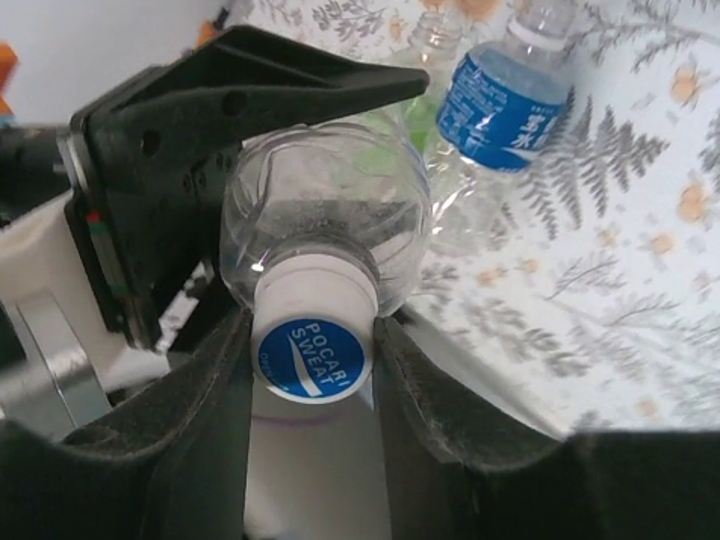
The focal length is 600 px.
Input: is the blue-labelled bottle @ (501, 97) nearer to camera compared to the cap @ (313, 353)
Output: nope
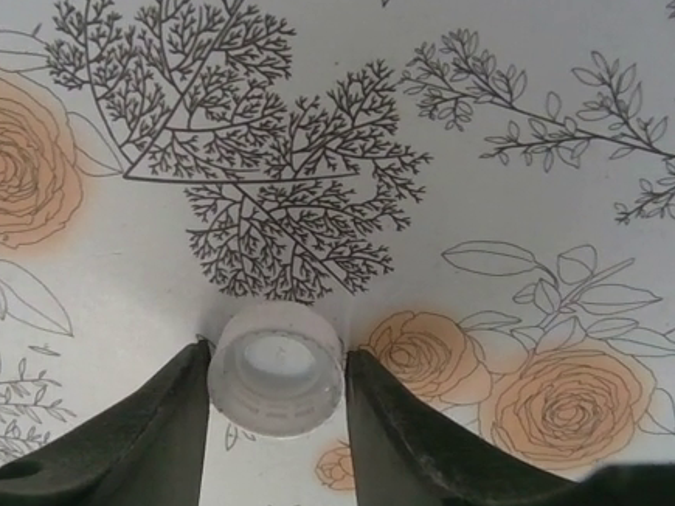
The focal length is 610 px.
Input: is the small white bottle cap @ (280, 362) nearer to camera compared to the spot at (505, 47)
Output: nope
